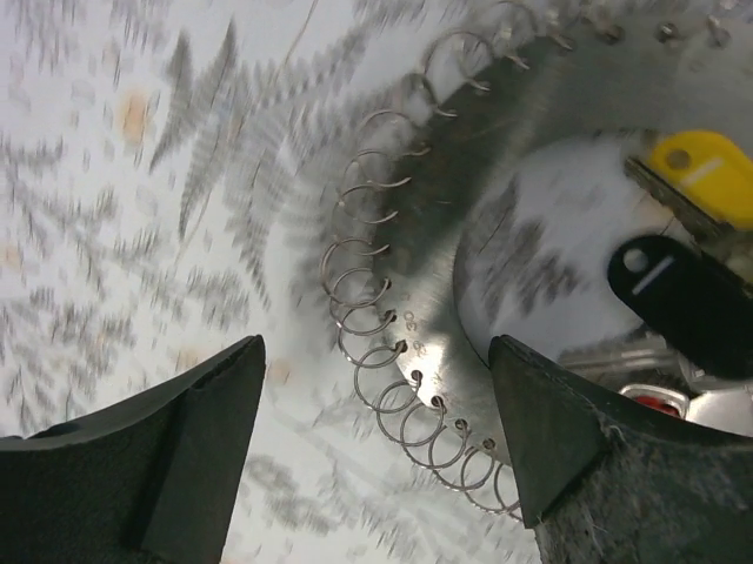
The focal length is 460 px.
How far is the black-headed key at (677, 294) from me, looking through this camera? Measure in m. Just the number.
0.130
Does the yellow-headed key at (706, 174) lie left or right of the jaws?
right
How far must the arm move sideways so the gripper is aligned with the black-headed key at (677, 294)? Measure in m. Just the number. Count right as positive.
+0.085
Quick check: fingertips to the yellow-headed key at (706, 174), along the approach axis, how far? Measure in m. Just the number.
0.018
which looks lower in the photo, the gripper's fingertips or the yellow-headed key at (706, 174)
the gripper's fingertips
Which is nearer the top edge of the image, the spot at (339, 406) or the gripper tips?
the gripper tips
